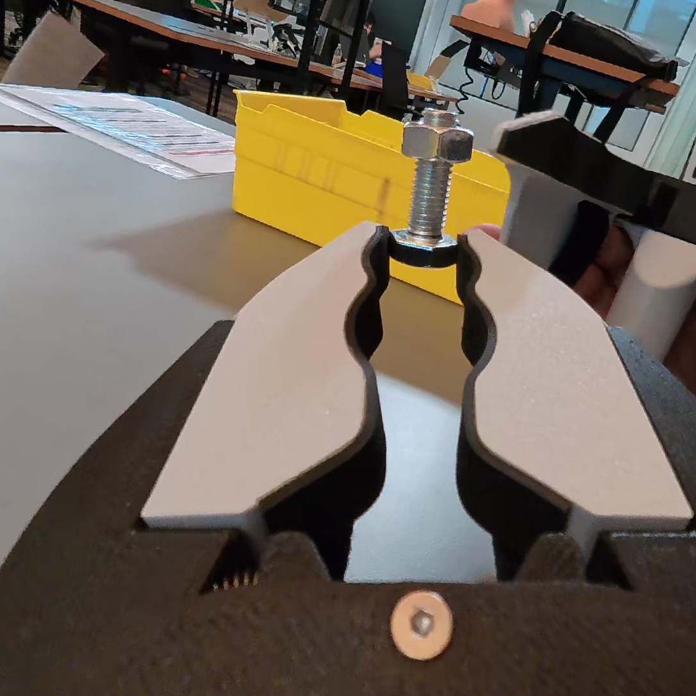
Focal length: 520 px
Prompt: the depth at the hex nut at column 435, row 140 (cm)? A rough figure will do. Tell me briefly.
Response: Its depth is about 11 centimeters.

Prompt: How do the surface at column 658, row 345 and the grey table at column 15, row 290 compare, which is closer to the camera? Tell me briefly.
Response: The closer one is the surface at column 658, row 345.

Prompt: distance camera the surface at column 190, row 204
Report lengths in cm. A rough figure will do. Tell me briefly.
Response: Maybe 46 centimeters.

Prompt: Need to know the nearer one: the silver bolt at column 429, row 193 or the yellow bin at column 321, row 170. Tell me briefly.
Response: The nearer one is the silver bolt.

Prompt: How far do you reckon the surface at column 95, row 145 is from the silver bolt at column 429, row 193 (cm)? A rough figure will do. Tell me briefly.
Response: 52 centimeters

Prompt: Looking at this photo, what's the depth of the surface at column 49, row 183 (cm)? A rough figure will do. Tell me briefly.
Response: Its depth is about 43 centimeters.

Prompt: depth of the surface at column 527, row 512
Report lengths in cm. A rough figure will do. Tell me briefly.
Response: It's about 7 centimeters away.

